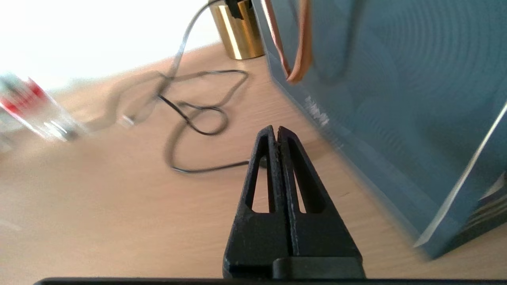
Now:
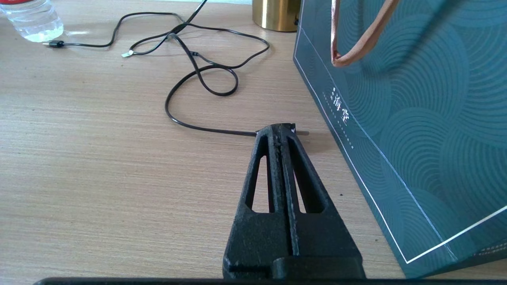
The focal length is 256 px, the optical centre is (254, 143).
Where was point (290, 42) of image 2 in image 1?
[265, 64]
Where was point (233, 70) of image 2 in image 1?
[219, 107]
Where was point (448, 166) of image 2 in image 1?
[413, 145]
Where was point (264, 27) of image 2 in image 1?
[239, 59]
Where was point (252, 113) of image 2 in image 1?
[245, 142]
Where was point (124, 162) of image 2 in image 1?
[145, 222]
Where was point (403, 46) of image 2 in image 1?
[340, 51]
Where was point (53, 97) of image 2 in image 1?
[76, 181]
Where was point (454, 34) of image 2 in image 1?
[368, 34]
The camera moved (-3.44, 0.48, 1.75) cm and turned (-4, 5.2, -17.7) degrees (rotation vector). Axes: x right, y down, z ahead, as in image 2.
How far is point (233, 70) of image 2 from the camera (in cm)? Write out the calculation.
Same point in image 1: (219, 107)
Lens distortion: small
Corrected for the turn = (219, 107) rotated by (4, -5.2, 17.7) degrees = (211, 75)
Shift in x = 211 - 233 = -22 px
Pixels from centre = 211 - 254 = -43 px
Depth = (focal length * move right - pixels from centre * move ahead) / shift = (256 * (-3.44) - (-43) * 1.75) / (-22) = (-880.64 - (-75.25)) / (-22) = -805.39 / (-22) = 36.6 cm
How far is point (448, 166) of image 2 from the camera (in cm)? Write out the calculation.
Same point in image 1: (413, 145)
Lens distortion: small
Corrected for the turn = (413, 145) rotated by (4, -5.2, 17.7) degrees = (377, 170)
Shift in x = 377 - 448 = -71 px
Pixels from centre = 377 - 254 = 123 px
Depth = (focal length * move right - pixels from centre * move ahead) / shift = (256 * (-3.44) - 123 * 1.75) / (-71) = (-880.64 - 215.25) / (-71) = -1095.89 / (-71) = 15.4 cm
